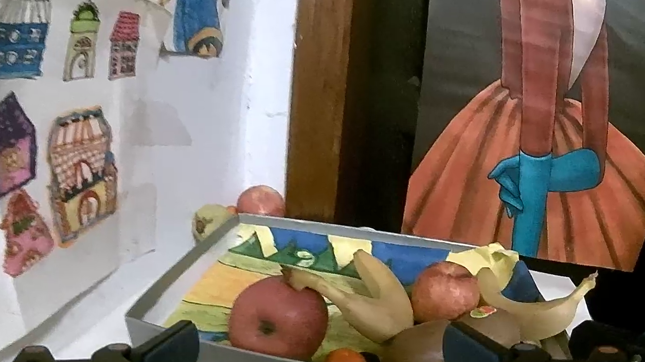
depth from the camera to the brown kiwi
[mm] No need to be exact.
240
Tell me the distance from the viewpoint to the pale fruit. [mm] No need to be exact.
448
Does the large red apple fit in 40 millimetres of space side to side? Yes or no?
No
